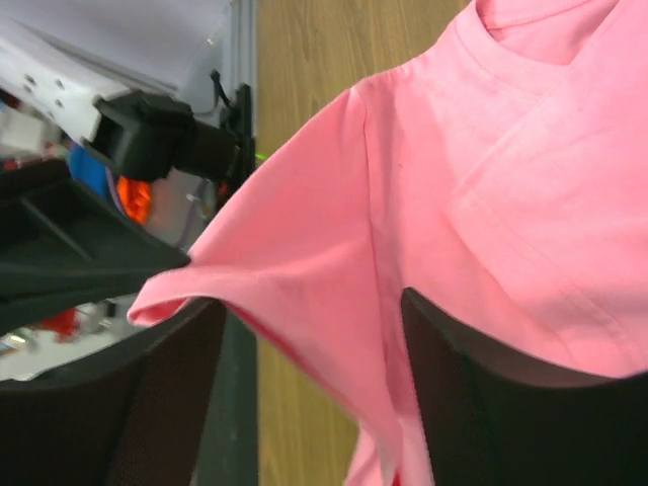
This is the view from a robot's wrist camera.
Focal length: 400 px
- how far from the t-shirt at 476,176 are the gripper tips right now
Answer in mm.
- 133 mm
